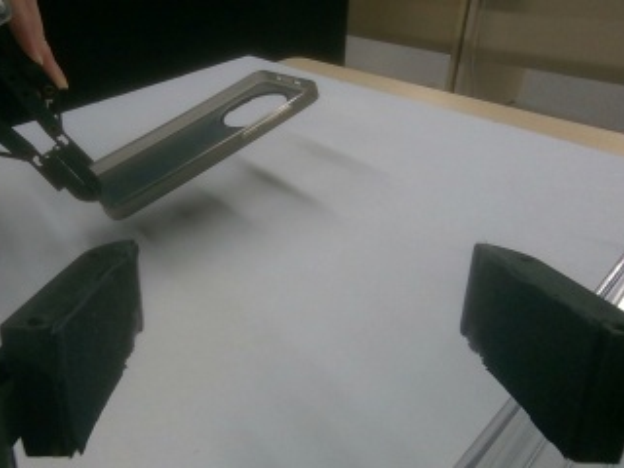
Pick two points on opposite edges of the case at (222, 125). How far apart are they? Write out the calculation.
Physical size ≈ 16.9 cm
Endpoints: (94, 197), (305, 80)
Size in pixels = √((305 - 94)² + (197 - 80)²) = 241 px
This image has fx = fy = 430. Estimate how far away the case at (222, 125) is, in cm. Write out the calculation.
Depth = focal length × physical size / size in pixels = 430 × 16.9 / 241 = 30.2 cm
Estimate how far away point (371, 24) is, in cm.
186.0
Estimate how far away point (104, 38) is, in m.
1.12
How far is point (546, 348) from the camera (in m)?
0.07
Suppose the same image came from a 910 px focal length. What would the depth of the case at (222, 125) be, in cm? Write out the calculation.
Depth = focal length × physical size / size in pixels = 910 × 16.9 / 241 = 63.8 cm
